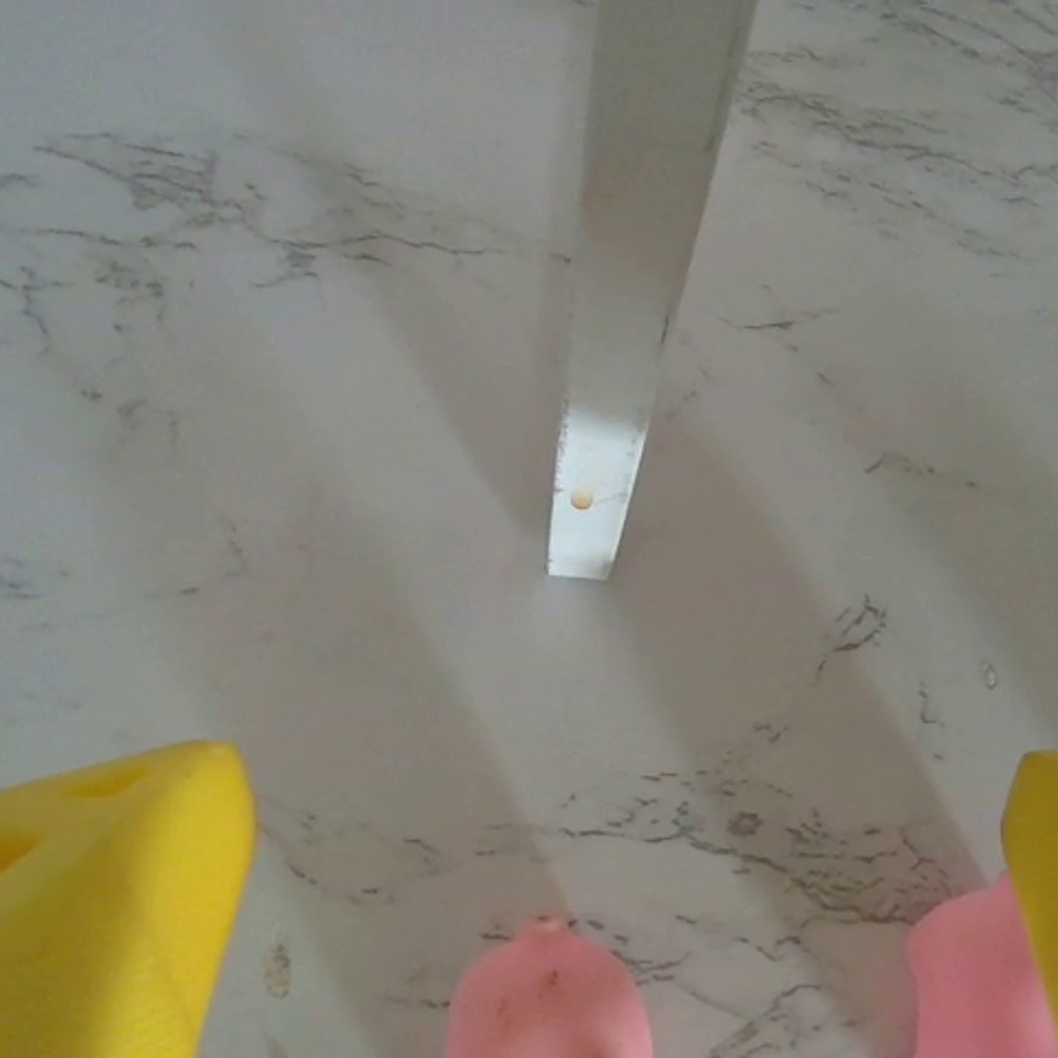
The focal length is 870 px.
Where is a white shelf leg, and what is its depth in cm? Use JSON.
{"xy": [664, 54], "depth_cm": 6.7}
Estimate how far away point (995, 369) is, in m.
0.198
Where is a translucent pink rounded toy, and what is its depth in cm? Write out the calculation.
Location: (543, 997)
Edges: (457, 988), (635, 988)
Apparent span = 635 - 457 = 178 px
Physical span ≈ 2.5 cm
Depth = focal length × physical span / apparent span = 870 × 2.5 / 178 = 12.2 cm
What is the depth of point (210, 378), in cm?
17.2
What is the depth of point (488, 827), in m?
0.145
